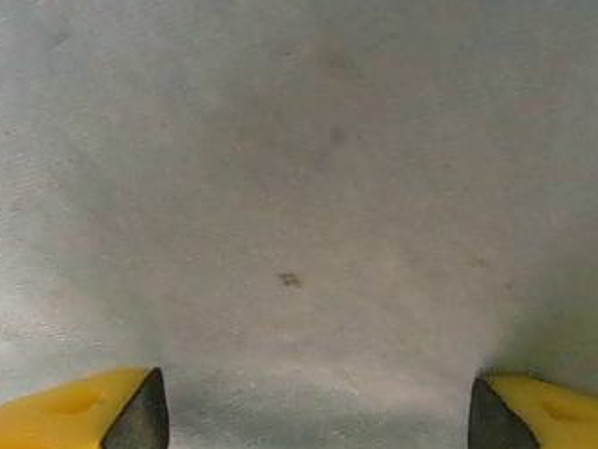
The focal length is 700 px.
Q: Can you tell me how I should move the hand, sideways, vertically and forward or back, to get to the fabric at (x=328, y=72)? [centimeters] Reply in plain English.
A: 0.0 centimeters to the right, 4.9 centimeters up and 0.7 centimeters back from the fingertips.
